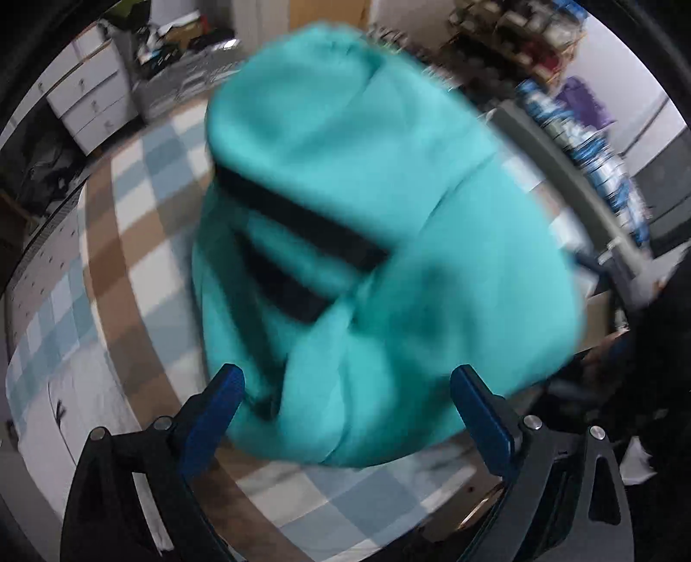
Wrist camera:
> What's the depth of pixel (275, 486) in this frame? In cm, please.
17.7
> how far apart pixel (196, 203) and the checked blanket at pixel (129, 241)
In cm, please.
9.2
> Does pixel (196, 203) lie beyond 15cm of the camera? Answer yes or no.
Yes.
> What's the depth of the checked blanket at pixel (129, 241) in this frame? In cm, please.
21.6
> Tell me the distance from the viewpoint to pixel (169, 395). In cm, please.
18.5
> Give me the range from the camera to pixel (502, 104). In cm, please.
31.1
> What's the distance to pixel (137, 168) from the camera position? In cm, please.
24.1
